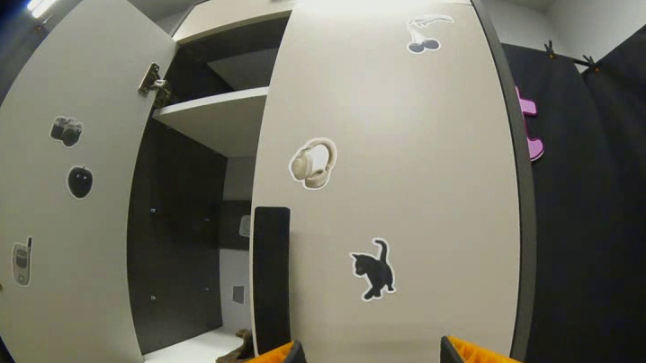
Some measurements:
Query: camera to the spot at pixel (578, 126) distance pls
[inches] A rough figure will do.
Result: That's 27 in.
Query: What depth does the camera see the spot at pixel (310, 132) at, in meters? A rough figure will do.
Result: I'd say 0.31 m.
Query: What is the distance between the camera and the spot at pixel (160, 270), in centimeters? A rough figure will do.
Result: Looks like 45 cm.
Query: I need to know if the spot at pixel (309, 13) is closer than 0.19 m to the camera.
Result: no
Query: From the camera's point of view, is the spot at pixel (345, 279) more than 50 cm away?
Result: no
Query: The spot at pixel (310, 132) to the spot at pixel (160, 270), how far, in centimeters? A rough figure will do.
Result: roughly 40 cm
